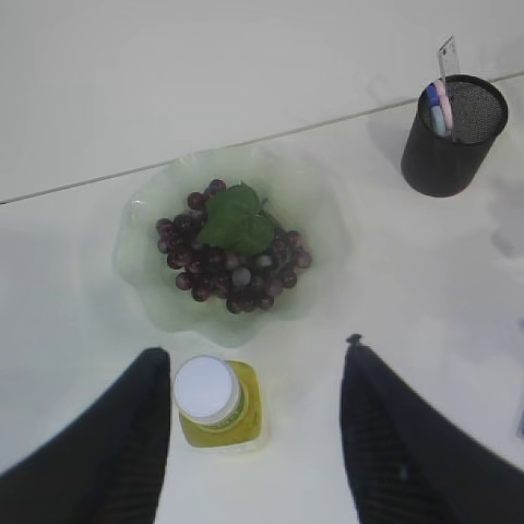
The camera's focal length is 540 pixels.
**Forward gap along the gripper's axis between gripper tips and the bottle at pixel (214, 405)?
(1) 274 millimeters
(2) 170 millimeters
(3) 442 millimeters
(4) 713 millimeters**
(2) 170 millimeters

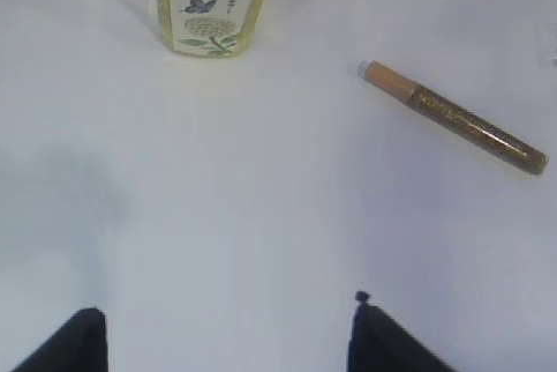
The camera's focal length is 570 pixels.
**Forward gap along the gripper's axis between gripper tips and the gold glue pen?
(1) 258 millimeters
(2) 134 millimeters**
(1) 258 millimeters

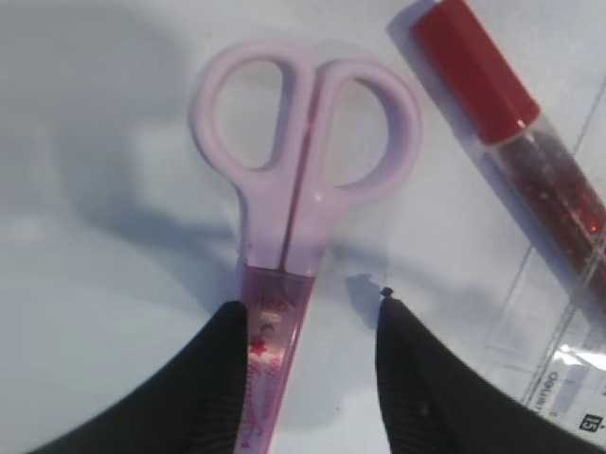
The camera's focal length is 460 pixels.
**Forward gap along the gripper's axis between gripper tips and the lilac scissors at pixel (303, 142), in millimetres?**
12 millimeters

